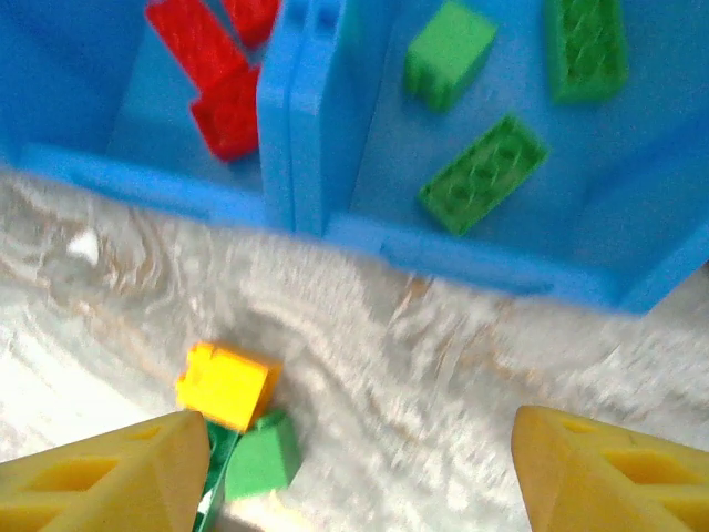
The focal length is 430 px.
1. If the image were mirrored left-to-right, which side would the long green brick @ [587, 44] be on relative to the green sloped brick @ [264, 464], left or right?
left
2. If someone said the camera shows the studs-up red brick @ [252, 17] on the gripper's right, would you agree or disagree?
disagree
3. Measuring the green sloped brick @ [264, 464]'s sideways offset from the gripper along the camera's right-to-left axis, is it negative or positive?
positive
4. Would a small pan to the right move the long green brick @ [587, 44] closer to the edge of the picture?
no
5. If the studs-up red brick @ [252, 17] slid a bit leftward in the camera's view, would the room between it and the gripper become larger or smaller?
larger
